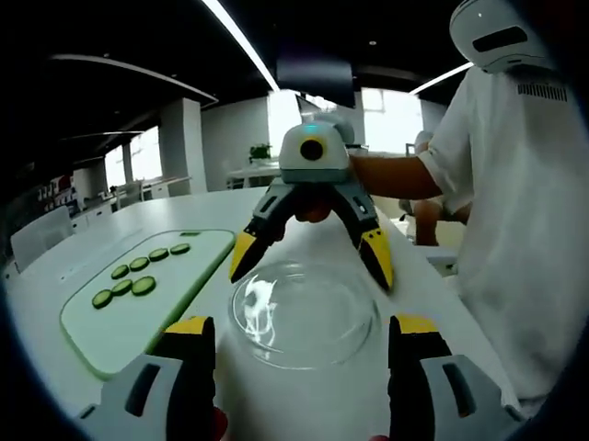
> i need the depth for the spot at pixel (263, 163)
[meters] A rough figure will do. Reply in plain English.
About 2.6 m from the camera.
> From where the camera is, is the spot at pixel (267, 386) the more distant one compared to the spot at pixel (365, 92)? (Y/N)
N.
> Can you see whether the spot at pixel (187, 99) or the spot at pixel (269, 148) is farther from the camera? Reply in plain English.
The spot at pixel (187, 99), it's more distant.
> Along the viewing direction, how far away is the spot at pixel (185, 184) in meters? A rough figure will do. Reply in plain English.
3.5 m.
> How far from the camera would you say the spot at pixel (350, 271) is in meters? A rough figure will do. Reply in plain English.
Looks like 0.2 m.
